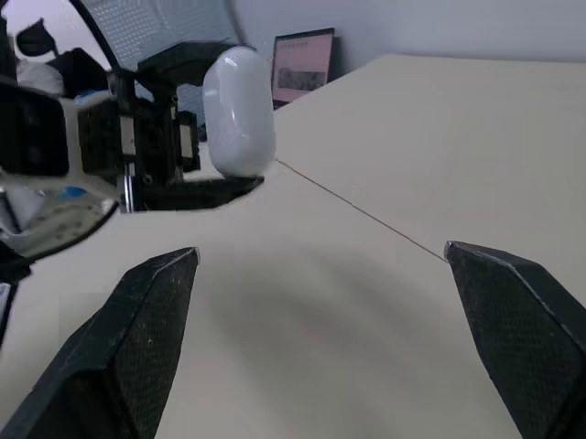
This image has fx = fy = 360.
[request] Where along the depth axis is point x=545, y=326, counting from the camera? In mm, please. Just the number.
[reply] 63
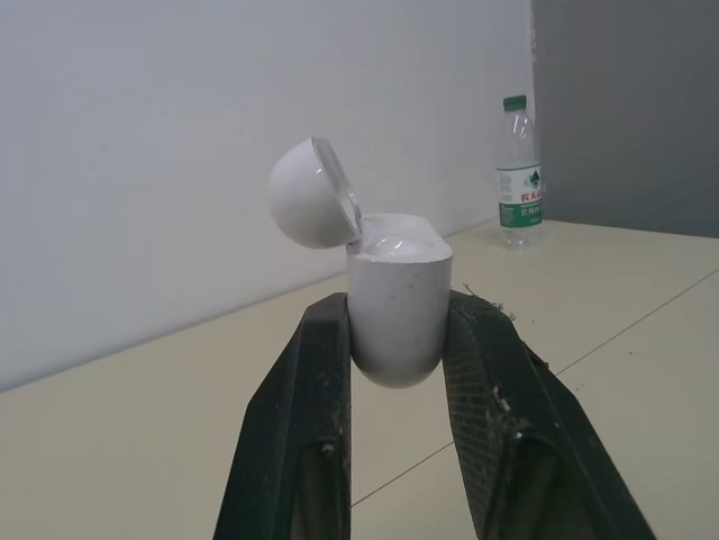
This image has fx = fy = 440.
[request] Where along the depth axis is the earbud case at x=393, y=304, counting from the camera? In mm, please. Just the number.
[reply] 81
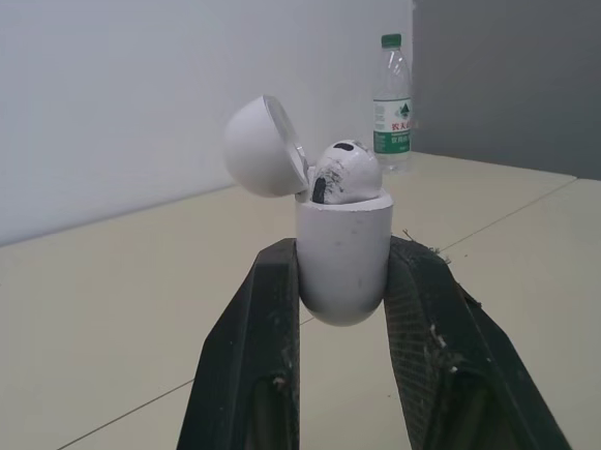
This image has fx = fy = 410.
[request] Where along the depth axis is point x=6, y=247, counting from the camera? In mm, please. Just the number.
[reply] 532
